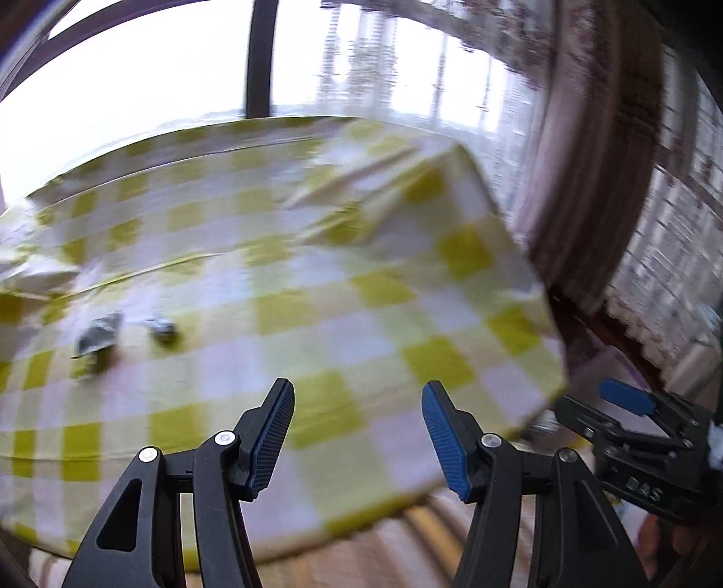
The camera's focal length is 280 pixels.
Compare point column 393, row 230 with point column 201, row 296: which one is closer to the camera?
Answer: point column 201, row 296
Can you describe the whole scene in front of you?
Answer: A large checked cloth is spread out in front of a bright window, with two small crumpled, greyish items lying on its left side. Sheer lace and heavier brownish curtains hang on the right. Black gripper fingers with blue pads reach in from the bottom, and part of another similar black device and some fingers of a hand are visible at the lower right.
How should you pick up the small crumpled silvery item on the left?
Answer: Pinch it gently from above so you don't crush it or drag the fabric beneath it.
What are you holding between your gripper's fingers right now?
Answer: Nothing, the gripper is empty.
From where this photo was taken, how far away is the yellow-and-white checked cloth at column 370, row 290?
Answer: 303 mm
